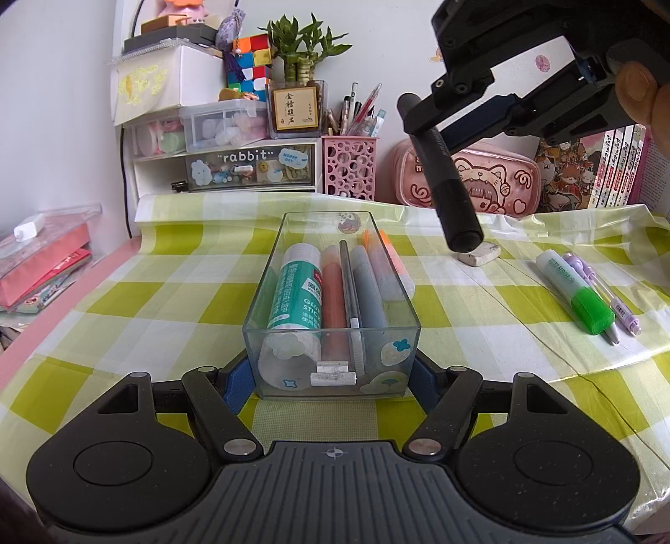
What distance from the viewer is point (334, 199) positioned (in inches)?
12.71

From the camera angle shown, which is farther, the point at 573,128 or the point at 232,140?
the point at 232,140

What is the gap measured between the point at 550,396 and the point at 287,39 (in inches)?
17.59

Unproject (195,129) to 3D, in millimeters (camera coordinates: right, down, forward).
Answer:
(-145, -160, 276)

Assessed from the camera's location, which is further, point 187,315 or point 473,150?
point 473,150

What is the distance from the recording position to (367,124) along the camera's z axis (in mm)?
366

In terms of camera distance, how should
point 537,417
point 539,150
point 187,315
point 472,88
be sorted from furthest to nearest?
1. point 539,150
2. point 187,315
3. point 472,88
4. point 537,417

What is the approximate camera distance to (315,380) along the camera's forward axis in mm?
128

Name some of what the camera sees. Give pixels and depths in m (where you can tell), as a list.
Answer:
- purple pen [603,289]: 0.211 m
- glue stick [295,289]: 0.169 m
- reddish marker [333,300]
- orange highlighter [394,261]
- green-and-white checked tablecloth [176,293]: 0.224 m
- clear plastic tray [268,293]

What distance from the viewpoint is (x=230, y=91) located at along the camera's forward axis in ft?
0.942

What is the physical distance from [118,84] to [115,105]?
2.4 cm

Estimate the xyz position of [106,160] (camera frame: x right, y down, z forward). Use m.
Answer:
(-0.395, -0.211, 0.405)

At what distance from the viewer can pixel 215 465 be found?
0.187ft

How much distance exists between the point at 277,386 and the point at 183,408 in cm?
5.0

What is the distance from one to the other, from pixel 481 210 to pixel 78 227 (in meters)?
0.657

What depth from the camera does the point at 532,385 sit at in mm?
80

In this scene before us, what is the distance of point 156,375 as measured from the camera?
0.148 metres

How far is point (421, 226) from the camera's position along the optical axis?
345mm
